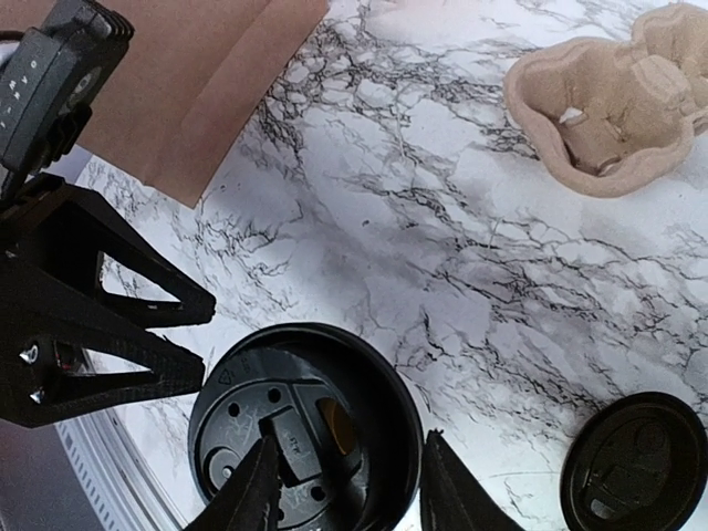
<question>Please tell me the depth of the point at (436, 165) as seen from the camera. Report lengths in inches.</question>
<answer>Roughly 9.9 in from the viewpoint.</answer>
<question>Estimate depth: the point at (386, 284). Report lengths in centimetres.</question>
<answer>Approximately 24.0 cm.</answer>
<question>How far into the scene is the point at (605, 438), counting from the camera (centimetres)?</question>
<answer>The camera is 15.6 cm from the point at (605, 438).</answer>
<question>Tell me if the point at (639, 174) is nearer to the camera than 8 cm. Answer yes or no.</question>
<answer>No.</answer>
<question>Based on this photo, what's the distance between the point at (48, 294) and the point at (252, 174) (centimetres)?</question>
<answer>I'd say 24.0 cm.</answer>
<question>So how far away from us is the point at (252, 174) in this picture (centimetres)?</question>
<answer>Close to 31.4 cm.</answer>
